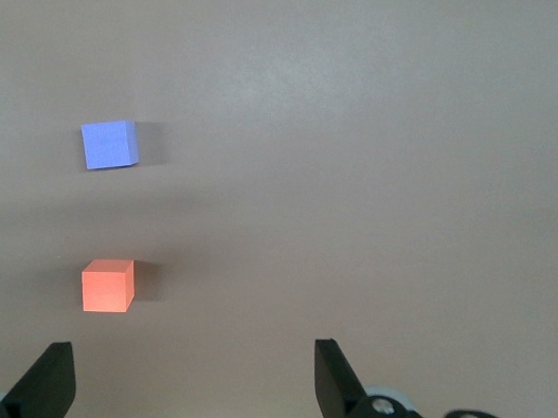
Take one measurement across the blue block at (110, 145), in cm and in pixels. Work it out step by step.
Real size ≈ 5.9 cm
Edge pixels: (108, 123), (113, 167)
Apparent size = sqrt((113 - 108)^2 + (167 - 123)^2) = 44 px
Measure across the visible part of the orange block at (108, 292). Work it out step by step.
Real size ≈ 7.7 cm
Edge pixels: (108, 259), (108, 311)
Apparent size = 311 - 259 = 52 px
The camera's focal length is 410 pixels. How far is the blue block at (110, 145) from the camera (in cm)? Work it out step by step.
Depth = focal length * real size / apparent size = 410 * 5.9 / 44 = 55.0 cm
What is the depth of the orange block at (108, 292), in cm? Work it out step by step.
Depth = focal length * real size / apparent size = 410 * 7.7 / 52 = 60.7 cm
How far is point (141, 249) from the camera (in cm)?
63.4
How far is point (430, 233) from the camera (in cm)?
62.8
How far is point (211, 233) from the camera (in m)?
0.63
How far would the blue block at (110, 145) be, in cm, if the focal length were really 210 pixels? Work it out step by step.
Depth = focal length * real size / apparent size = 210 * 5.9 / 44 = 28.2 cm
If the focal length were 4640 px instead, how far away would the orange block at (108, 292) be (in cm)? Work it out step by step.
Depth = focal length * real size / apparent size = 4640 * 7.7 / 52 = 687.1 cm
